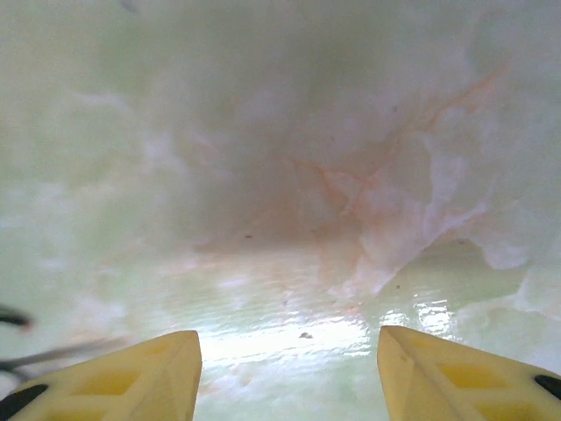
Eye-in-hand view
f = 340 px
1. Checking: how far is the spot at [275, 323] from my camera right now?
12.5 cm.
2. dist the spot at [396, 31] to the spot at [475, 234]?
6.8 cm.
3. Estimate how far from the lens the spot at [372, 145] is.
10.7 cm.
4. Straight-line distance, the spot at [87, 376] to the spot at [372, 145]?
9.5 cm.
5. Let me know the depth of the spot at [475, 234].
10.9 cm.
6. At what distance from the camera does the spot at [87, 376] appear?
6.9 cm.
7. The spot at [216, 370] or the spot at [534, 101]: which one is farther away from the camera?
The spot at [216, 370].
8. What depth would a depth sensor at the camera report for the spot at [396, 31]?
10.0 cm.
